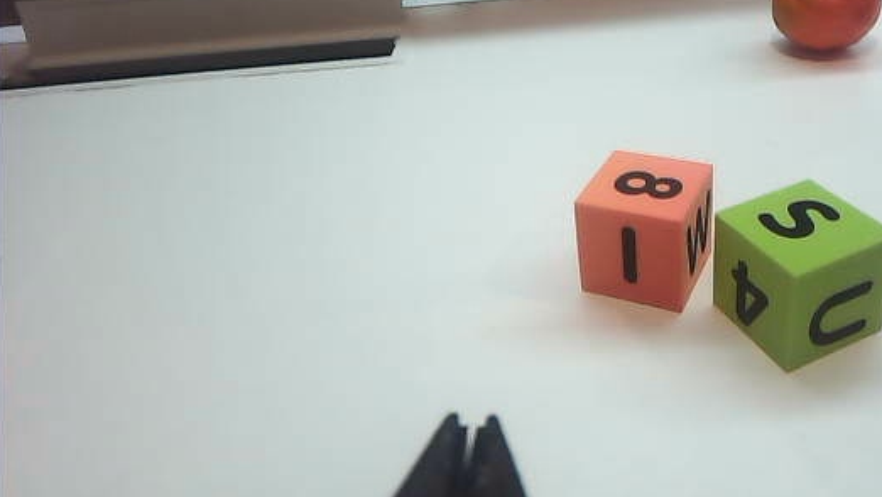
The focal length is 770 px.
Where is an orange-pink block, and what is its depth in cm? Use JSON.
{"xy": [642, 213], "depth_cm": 33.1}
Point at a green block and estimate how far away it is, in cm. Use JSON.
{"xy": [803, 261], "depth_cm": 29.3}
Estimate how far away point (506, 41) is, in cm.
67.6
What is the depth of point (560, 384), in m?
0.315
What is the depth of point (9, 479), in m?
0.296
